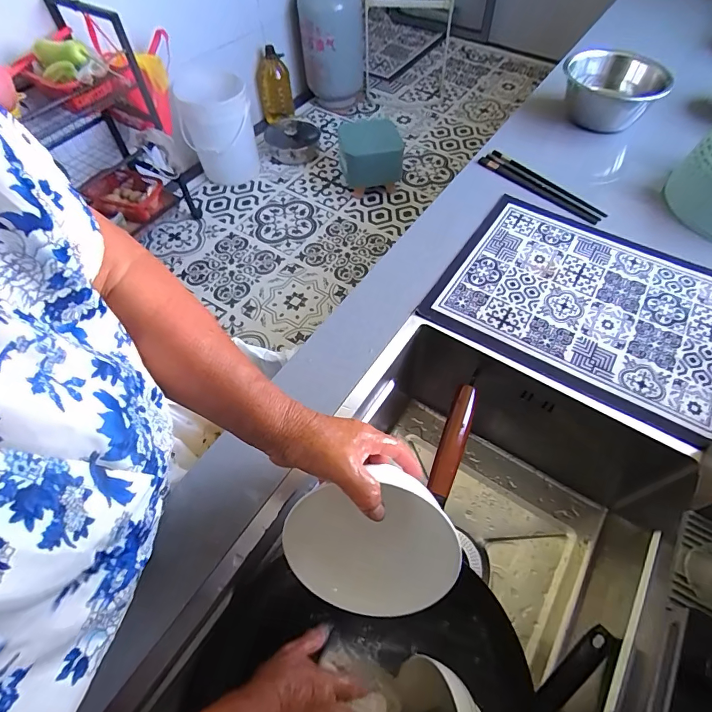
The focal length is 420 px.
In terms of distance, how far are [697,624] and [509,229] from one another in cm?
54.0

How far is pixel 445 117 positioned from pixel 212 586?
8.920 ft

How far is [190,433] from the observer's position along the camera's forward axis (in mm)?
616

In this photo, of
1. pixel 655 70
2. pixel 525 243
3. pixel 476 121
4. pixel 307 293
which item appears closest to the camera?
pixel 525 243

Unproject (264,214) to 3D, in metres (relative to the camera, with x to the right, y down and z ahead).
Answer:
(-0.421, -0.655, 1.991)

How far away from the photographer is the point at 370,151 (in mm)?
1936

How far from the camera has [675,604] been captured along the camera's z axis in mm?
373

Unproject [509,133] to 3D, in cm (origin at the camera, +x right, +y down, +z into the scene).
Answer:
(30.6, -44.1, 83.1)

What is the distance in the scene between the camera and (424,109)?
251.3 centimetres

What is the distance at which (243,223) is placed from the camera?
1959mm

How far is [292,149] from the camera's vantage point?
2150 mm

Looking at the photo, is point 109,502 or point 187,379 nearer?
point 109,502

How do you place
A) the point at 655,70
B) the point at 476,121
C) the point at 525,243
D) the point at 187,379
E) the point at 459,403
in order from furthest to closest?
1. the point at 476,121
2. the point at 655,70
3. the point at 525,243
4. the point at 459,403
5. the point at 187,379

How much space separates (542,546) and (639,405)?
0.247 m

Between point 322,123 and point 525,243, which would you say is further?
point 322,123

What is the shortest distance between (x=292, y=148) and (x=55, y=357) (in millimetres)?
2205

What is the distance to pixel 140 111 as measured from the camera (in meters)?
1.556

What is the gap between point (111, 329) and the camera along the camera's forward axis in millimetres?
300

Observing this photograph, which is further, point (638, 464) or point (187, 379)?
point (638, 464)

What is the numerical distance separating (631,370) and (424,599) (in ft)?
1.232

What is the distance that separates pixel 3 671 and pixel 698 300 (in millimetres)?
775

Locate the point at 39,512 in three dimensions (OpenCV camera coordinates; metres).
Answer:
(-0.144, 0.072, 0.200)

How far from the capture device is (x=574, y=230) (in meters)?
0.658
